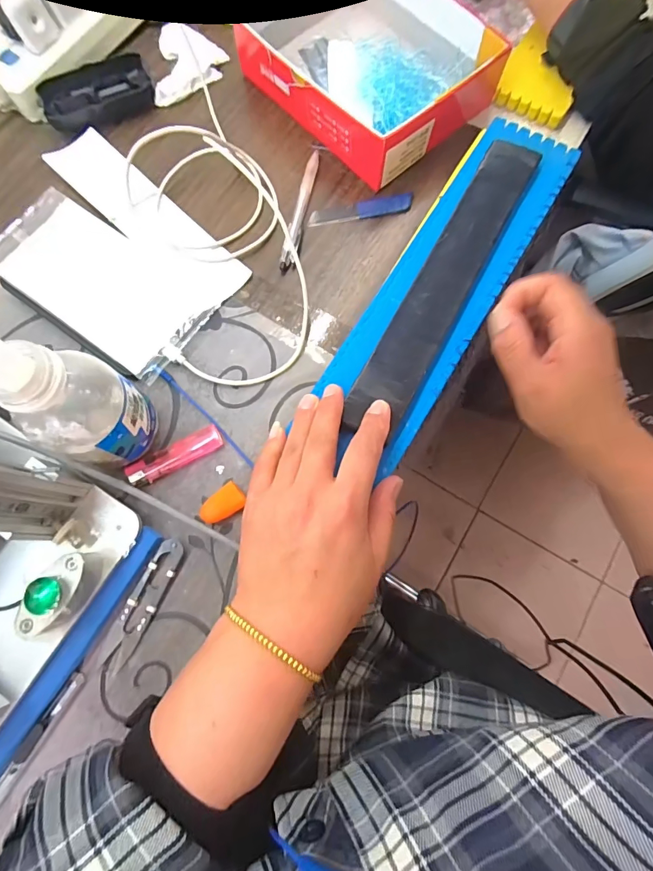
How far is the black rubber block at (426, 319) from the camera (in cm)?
32.4
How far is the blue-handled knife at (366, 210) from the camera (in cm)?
40.6
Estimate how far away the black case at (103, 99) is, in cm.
42.4
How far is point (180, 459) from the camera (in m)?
0.339
